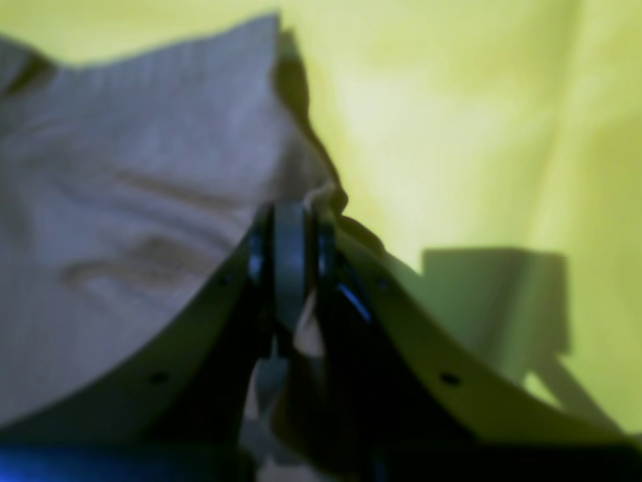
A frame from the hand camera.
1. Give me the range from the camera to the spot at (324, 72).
The estimated depth of the spot at (324, 72) from the camera is 5.9 inches.
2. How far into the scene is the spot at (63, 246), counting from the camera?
The range from the camera to the spot at (63, 246) is 5.3 inches.
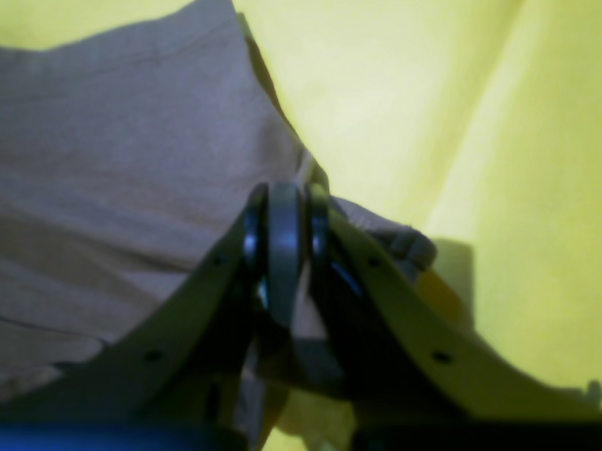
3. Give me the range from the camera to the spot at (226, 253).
The estimated depth of the spot at (226, 253) from the camera is 3.4 inches.
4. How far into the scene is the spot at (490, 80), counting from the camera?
The range from the camera to the spot at (490, 80) is 5.9 inches.
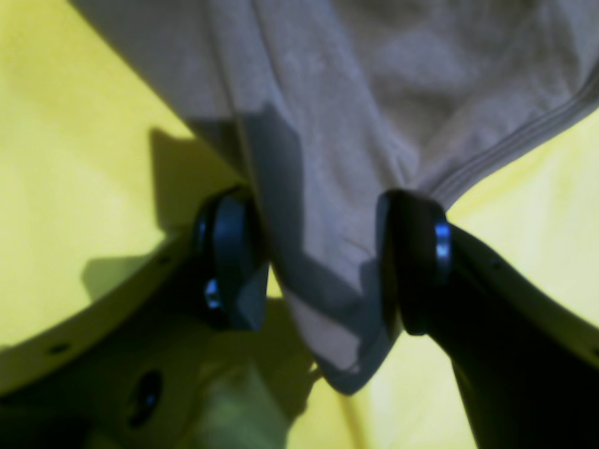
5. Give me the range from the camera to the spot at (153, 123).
The estimated depth of the spot at (153, 123) from the camera is 4.2 inches.
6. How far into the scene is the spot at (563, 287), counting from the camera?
The range from the camera to the spot at (563, 287) is 6.9 inches.
